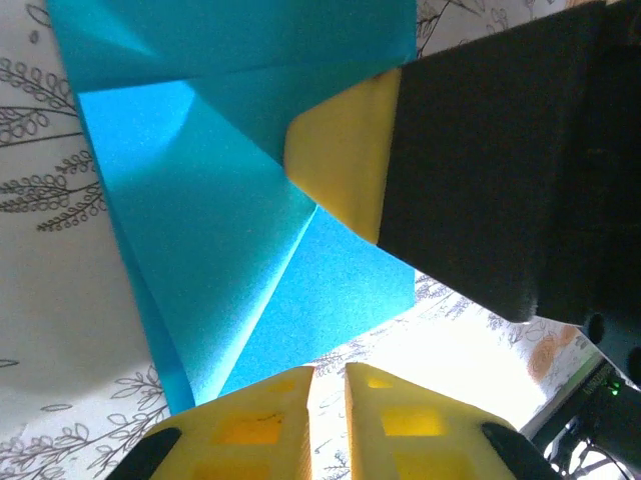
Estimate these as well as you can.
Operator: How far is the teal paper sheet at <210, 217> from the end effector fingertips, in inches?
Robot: About 2.0 inches.
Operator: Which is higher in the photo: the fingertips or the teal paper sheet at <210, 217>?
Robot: The teal paper sheet at <210, 217>.
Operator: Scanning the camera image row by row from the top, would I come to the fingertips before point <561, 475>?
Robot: Yes.
